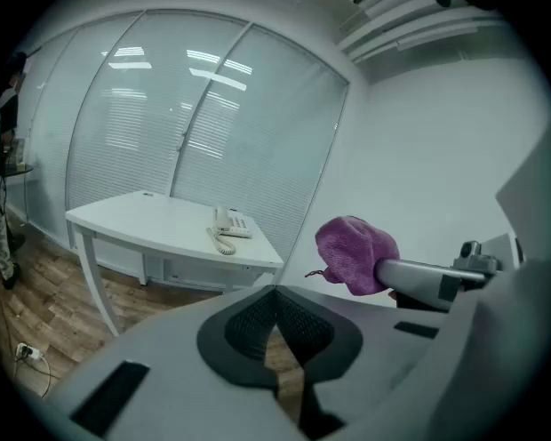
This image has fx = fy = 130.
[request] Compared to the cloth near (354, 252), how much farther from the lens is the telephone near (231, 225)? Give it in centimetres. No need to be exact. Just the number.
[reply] 45
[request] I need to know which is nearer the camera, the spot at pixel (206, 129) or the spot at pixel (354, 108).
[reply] spot at pixel (206, 129)
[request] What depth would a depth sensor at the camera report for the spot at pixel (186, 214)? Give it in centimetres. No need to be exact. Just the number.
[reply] 58
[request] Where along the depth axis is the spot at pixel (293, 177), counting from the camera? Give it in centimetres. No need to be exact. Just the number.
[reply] 106
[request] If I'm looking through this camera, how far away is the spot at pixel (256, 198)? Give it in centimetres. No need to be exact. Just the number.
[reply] 101
